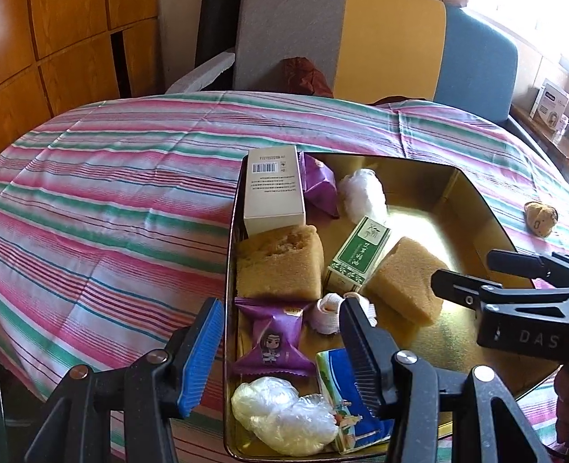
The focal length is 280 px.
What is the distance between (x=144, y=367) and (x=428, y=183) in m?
0.353

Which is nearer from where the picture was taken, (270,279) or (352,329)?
(352,329)

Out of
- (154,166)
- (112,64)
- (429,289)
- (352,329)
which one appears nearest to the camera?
(352,329)

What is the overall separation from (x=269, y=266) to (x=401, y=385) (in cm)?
14.8

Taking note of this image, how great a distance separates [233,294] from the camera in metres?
0.198

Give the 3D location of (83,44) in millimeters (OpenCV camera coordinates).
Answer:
(-695, -650, 601)

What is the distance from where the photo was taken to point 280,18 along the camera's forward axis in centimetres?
76.7

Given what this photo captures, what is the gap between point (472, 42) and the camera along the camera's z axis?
666 millimetres

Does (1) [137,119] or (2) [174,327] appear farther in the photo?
(1) [137,119]

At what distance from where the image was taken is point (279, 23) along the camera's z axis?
2.555 ft

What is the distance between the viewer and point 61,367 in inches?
6.20

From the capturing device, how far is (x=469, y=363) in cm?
18.9

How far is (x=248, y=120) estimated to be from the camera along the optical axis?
1.440 feet

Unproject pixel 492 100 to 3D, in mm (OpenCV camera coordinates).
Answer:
(816, -509, 765)

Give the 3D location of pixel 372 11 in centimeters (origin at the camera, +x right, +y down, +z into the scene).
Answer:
(30.6, -75.6, 69.5)

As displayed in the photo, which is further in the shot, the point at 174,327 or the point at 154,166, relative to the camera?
the point at 154,166

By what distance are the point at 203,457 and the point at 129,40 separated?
4.256 ft

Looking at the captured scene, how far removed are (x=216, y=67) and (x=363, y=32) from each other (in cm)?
51.8

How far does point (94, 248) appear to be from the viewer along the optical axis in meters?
0.249

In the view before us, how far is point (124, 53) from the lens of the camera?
80.7cm

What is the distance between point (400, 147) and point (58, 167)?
0.590m

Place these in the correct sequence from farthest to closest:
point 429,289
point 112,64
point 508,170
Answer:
point 112,64 > point 508,170 > point 429,289

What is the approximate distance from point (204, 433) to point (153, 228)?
21.0 centimetres
